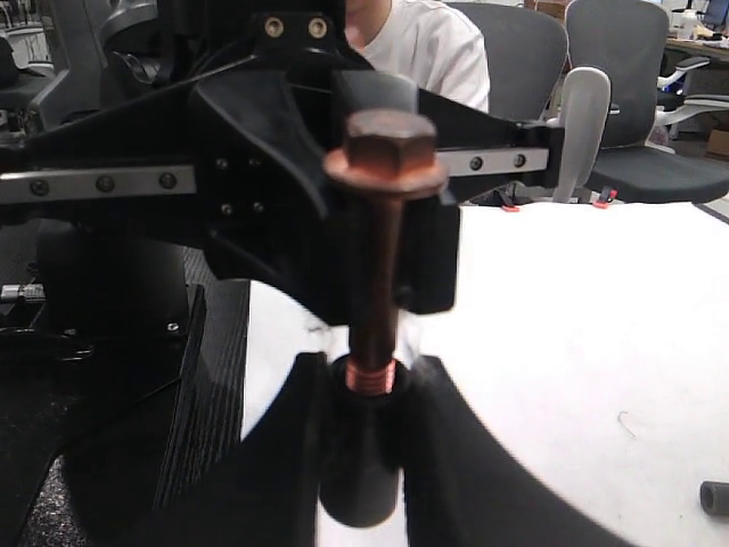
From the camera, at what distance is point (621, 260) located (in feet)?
1.96

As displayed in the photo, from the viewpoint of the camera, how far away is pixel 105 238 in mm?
394

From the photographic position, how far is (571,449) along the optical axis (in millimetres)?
348

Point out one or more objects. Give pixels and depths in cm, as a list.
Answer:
- black sleeve (359,467): 10.8 cm

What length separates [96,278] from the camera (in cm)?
40.6

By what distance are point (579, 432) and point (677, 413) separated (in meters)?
0.08

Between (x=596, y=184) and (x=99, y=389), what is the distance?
169.2 cm

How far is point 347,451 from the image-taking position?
0.351 feet

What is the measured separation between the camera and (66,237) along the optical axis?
399 millimetres

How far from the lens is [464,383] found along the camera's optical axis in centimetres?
40.3

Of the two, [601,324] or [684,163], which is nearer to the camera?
[601,324]

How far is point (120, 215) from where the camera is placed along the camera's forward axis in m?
0.15

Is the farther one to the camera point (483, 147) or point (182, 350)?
point (182, 350)

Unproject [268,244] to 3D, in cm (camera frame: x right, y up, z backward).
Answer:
(-2.4, 0.1, -13.1)

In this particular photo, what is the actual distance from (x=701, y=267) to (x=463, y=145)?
52.8cm

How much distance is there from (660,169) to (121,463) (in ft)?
6.22

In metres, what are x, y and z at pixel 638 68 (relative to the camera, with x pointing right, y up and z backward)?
(0.943, 0.638, -1.983)

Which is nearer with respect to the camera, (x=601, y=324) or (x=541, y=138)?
(x=541, y=138)
